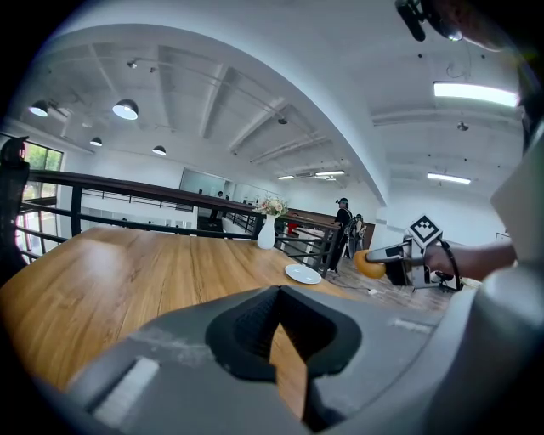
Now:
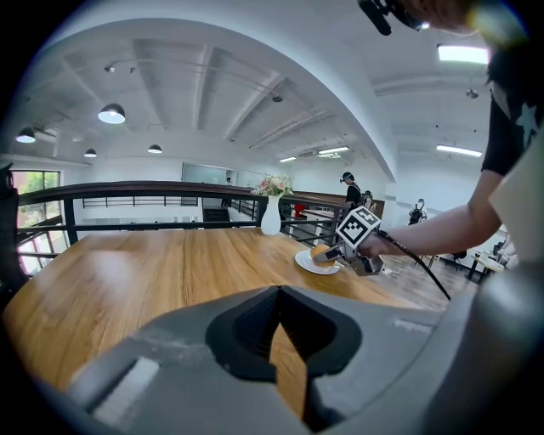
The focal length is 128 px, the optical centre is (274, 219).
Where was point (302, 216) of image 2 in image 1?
[294, 233]
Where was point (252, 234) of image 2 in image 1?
[249, 247]
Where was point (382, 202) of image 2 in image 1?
[373, 225]
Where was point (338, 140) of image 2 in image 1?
[335, 164]
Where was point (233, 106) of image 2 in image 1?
[240, 121]
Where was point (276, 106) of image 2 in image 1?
[280, 127]
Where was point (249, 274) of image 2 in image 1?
[249, 280]
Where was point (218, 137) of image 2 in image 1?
[222, 148]
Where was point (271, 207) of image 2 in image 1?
[268, 225]
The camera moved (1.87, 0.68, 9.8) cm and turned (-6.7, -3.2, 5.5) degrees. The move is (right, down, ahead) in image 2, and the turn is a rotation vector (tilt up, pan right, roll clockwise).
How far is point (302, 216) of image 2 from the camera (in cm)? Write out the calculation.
Same point in image 1: (294, 233)
Lens distortion: small
With the camera's turn undone = (294, 233) rotated by (6.7, 3.2, -5.5) degrees = (302, 216)
Shift in x = 302 - 302 = 0 px, too small to triangulate
Depth ≈ 247.5 cm
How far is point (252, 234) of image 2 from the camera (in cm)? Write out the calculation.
Same point in image 1: (249, 247)
Lens distortion: small
With the camera's turn undone = (249, 247) rotated by (6.7, 3.2, -5.5) degrees = (259, 233)
Shift in x = 259 - 252 = 7 px, too small to triangulate
Depth ≈ 63.0 cm
